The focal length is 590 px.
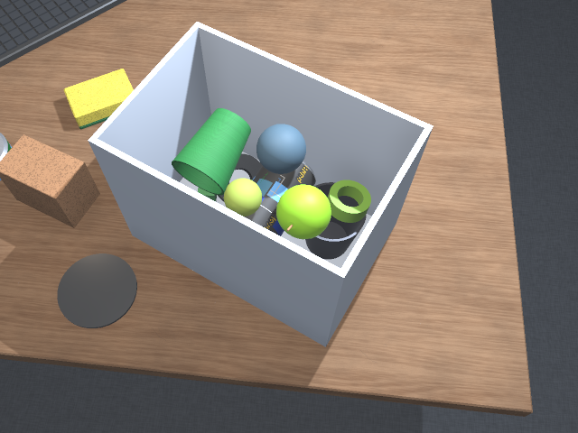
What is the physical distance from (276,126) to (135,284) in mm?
285

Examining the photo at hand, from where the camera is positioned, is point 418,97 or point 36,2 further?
point 36,2

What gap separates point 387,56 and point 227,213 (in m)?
0.521

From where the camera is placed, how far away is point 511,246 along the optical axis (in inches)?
31.73

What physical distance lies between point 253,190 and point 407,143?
7.01 inches

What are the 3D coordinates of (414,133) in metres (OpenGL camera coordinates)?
(0.133, 0.089, -0.639)

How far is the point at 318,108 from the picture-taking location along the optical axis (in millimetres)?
692

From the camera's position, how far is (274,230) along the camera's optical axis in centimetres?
67.9

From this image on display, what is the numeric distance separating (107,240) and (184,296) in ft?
0.449

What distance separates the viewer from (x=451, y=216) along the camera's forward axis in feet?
2.710

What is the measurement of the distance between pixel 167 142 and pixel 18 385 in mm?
1167

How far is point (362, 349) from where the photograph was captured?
733 mm

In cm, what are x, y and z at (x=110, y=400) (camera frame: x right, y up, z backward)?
(-48.2, -49.7, -158.2)

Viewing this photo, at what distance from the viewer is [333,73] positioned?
37.29 inches

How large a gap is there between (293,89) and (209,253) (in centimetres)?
21.5

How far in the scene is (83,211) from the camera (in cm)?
80.8

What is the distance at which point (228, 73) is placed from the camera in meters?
0.731

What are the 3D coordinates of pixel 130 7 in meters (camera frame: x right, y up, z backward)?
(-0.273, 0.361, -1.011)

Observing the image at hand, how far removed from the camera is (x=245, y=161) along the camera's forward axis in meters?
0.798
